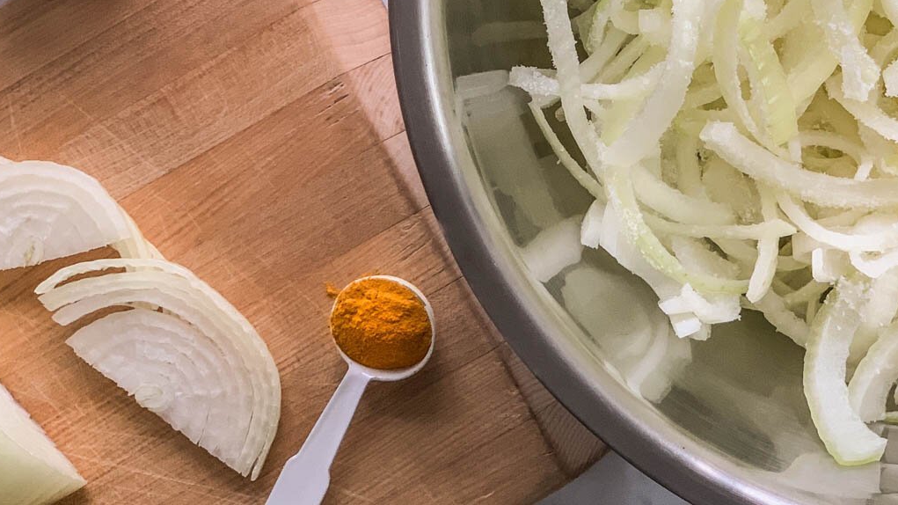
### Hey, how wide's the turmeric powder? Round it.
3 centimeters

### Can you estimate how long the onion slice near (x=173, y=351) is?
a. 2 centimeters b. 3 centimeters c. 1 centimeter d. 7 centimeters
d. 7 centimeters

